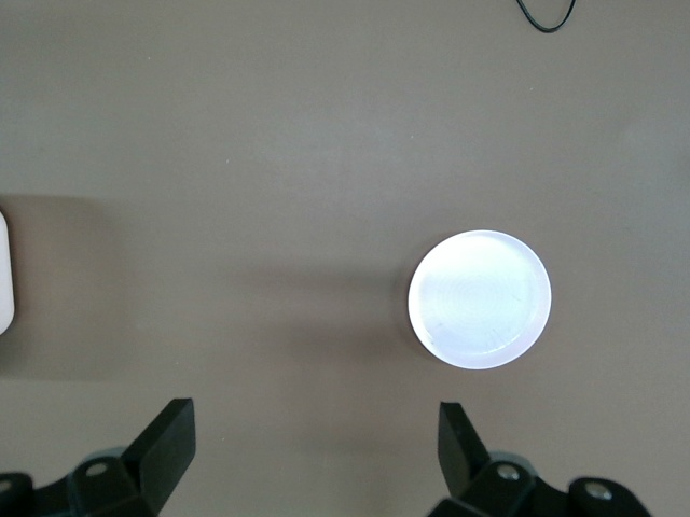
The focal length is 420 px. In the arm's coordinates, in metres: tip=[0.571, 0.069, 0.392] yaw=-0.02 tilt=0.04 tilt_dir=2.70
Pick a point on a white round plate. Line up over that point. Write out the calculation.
White round plate: pixel (480, 288)
Going straight down, the gripper lands at: (347, 275)
Error right in the picture ≈ 0.176 m
Error up in the picture ≈ -0.018 m
Picture right, in the arm's axes = (cos(yaw), sin(yaw)) = (cos(-0.02), sin(-0.02)) = (1.000, -0.020)
Picture up, in the arm's axes = (-sin(yaw), cos(yaw)) = (0.020, 1.000)
Move = error right · picture right + error up · picture up = 0.176 · (1.000, -0.020) + (-0.018) · (0.020, 1.000) = (0.176, -0.022) m
Goal = tip + move = (0.571, 0.069) + (0.176, -0.022) = (0.747, 0.047) m
Distance to move = √(0.176² + (-0.022)²) = 0.177 m
Lined up before moving (within 0.02 m)? 0.177 ≥ 0.02, so no
